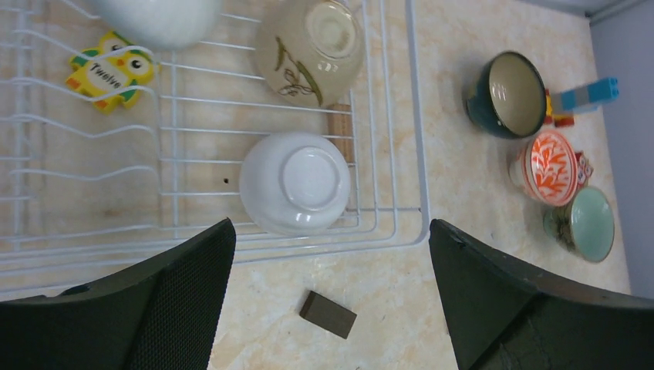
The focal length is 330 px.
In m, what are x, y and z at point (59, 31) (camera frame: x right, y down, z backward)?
(-0.242, -0.136, -0.293)

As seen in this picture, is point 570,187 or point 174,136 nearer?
point 174,136

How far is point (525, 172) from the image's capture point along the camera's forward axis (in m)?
0.478

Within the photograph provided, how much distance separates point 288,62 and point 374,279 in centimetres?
26.7

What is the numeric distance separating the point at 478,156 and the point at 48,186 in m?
0.520

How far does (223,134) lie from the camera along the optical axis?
347mm

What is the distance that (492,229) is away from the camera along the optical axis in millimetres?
506

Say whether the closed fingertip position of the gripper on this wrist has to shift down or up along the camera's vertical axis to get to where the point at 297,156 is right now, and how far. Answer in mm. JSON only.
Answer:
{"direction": "up", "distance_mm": 45}

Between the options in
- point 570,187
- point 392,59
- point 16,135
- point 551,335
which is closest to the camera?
point 551,335

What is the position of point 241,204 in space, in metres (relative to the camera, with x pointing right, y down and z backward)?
(-0.095, 0.021, -0.348)

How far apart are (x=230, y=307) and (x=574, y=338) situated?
0.325 metres

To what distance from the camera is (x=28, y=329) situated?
49 mm

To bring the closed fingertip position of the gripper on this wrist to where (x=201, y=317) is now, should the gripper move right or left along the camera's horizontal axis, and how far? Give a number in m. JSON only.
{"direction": "left", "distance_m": 0.043}

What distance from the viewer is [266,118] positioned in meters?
0.368

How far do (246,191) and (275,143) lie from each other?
5.1 cm

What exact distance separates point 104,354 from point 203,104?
0.312m

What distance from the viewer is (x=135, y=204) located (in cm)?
30.6

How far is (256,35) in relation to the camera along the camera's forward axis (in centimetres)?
33.7

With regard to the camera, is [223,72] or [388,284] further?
[388,284]

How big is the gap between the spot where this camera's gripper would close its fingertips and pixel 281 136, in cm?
17.9

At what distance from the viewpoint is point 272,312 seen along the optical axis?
1.153ft

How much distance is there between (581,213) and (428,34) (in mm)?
384

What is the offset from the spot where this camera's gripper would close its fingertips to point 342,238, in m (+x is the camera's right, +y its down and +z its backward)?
(0.012, 0.044, -0.247)

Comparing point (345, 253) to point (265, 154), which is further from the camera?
point (345, 253)

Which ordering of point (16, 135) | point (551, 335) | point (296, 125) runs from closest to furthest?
point (551, 335), point (16, 135), point (296, 125)

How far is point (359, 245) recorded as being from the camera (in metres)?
0.405

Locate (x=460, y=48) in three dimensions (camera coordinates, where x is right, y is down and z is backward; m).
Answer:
(0.197, -0.211, -0.513)
